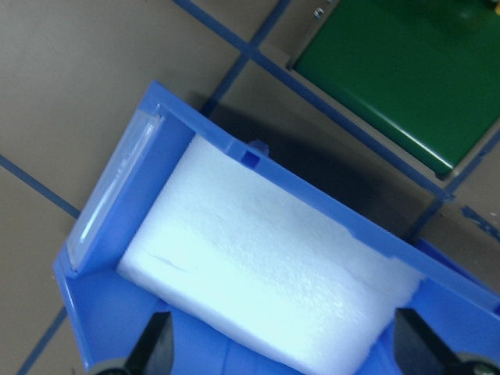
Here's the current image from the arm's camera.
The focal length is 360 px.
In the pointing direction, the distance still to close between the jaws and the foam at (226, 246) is 186 mm.
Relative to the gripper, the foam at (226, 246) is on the left.
